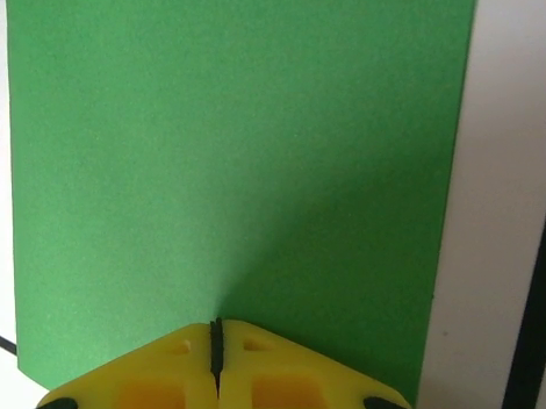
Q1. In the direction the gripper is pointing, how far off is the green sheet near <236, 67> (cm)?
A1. 1.5

